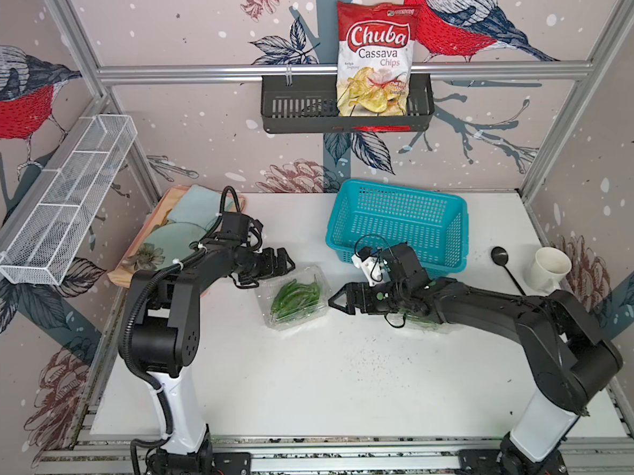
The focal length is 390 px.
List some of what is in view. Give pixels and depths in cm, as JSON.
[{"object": "black metal spoon", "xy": [498, 254], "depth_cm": 105.4}]
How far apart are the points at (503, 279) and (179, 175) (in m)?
0.989
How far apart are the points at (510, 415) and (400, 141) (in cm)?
74.0
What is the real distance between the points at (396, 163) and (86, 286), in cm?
90.1
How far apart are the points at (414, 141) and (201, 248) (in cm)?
72.7
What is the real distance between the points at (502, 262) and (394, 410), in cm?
50.0
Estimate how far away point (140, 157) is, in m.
1.136
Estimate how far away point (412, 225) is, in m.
1.140
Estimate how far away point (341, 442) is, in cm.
80.2
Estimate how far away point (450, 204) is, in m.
1.082
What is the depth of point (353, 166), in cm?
120.9
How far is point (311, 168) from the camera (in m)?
1.209
